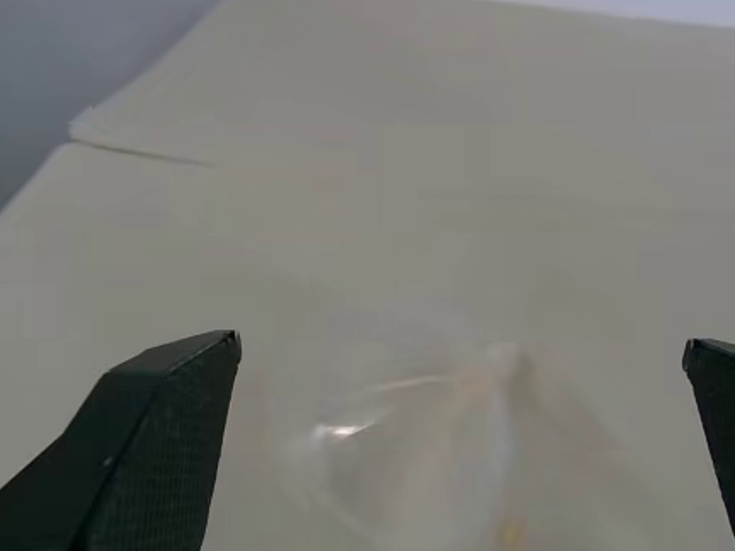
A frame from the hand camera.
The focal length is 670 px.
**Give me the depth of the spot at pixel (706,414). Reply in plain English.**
94 mm, roughly.

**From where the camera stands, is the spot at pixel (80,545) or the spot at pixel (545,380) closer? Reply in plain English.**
The spot at pixel (80,545) is nearer.

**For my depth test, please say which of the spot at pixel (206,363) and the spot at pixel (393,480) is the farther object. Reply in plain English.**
The spot at pixel (393,480) is more distant.

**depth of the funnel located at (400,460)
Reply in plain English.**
Close to 183 mm.

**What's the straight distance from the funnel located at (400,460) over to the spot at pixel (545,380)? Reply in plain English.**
~54 mm

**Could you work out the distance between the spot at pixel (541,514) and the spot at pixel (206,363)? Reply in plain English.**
Around 113 mm.

